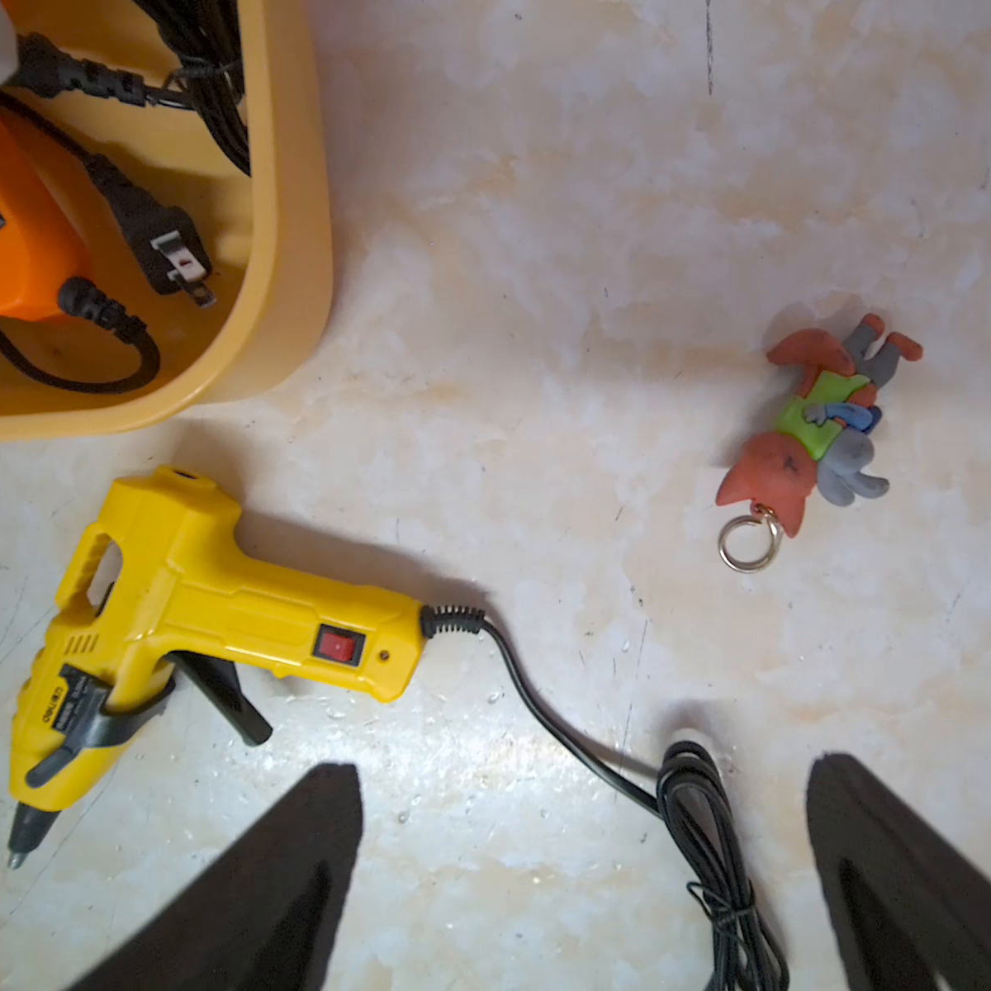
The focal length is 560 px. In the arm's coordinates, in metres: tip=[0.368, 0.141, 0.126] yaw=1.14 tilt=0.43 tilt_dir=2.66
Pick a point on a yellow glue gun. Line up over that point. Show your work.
Yellow glue gun: at (201, 610)
Spot straight below the gripper: (570, 620)
Error right in the picture ≈ -0.123 m
Error up in the picture ≈ 0.009 m
Picture right, in the arm's axes = (cos(yaw), sin(yaw)) = (cos(1.14), sin(1.14)) = (0.418, 0.909)
Picture up, in the arm's axes = (-sin(yaw), cos(yaw)) = (-0.909, 0.418)
Move = error right × picture right + error up × picture up = -0.123 × (0.418, 0.909) + 0.009 × (-0.909, 0.418) = (-0.060, -0.108) m
Goal = tip + move = (0.368, 0.141) + (-0.060, -0.108) = (0.308, 0.033) m
Distance to move = √((-0.060)² + (-0.108)²) = 0.124 m
Lined up to begin with (within 0.02 m)? 0.124 ≥ 0.02, so no
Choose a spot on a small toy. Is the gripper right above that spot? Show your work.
Small toy: at (817, 452)
Spot straight below the gripper: (570, 620)
Error right in the picture ≈ 0.083 m
Error up in the picture ≈ 0.060 m
Picture right, in the arm's axes = (cos(yaw), sin(yaw)) = (cos(1.14), sin(1.14)) = (0.418, 0.909)
Picture up, in the arm's axes = (-sin(yaw), cos(yaw)) = (-0.909, 0.418)
Move = error right × picture right + error up × picture up = 0.083 × (0.418, 0.909) + 0.060 × (-0.909, 0.418) = (-0.020, 0.101) m
Goal = tip + move = (0.368, 0.141) + (-0.020, 0.101) = (0.348, 0.242) m
Distance to move = √((-0.020)² + 0.101²) = 0.103 m
Lined up (within 0.02 m)? 0.103 ≥ 0.02, so no
